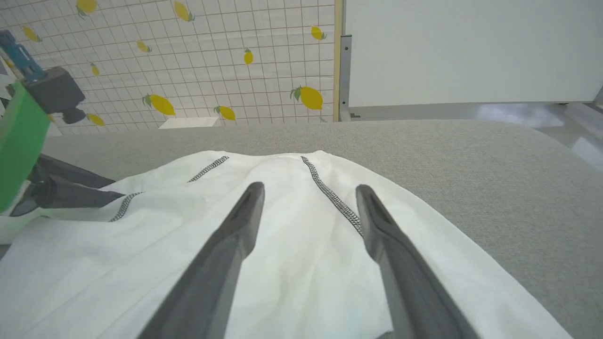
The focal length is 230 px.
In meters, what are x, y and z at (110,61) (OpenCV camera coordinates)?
(-0.694, -0.396, 0.819)

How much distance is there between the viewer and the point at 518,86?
0.938m

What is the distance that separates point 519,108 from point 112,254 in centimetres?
147.9

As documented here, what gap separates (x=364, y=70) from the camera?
951 millimetres

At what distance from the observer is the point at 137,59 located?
0.811 meters

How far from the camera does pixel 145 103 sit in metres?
0.922

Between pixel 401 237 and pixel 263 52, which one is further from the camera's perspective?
pixel 263 52

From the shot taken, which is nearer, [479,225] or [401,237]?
[401,237]

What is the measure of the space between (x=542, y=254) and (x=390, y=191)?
12.8 cm

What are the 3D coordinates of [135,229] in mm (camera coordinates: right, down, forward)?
(-152, 54, 210)

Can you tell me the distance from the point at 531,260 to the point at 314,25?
0.755m

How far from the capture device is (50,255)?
0.188 metres

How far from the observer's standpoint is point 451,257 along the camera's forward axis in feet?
0.544

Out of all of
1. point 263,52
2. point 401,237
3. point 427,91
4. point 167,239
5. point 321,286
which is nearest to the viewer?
point 401,237

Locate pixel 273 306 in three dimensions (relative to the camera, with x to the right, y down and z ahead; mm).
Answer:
(-18, 91, 154)

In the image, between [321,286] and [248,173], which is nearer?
[321,286]

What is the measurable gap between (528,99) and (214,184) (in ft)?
4.392

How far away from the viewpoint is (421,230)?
7.45 inches

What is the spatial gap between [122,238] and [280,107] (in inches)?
29.93

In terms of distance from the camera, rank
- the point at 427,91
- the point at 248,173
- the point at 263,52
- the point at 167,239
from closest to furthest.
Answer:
the point at 167,239 → the point at 248,173 → the point at 263,52 → the point at 427,91

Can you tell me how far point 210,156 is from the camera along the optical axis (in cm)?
29.3

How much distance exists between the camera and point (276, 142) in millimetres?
337

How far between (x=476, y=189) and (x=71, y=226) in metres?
0.399
